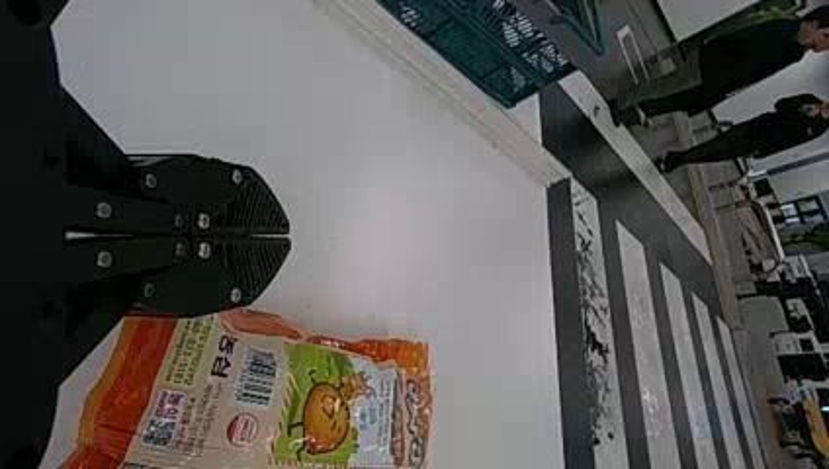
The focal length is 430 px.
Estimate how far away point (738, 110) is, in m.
7.120
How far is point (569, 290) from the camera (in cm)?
235.1
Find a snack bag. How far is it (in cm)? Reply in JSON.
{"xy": [229, 391], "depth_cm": 20.9}
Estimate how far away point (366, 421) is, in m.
0.260
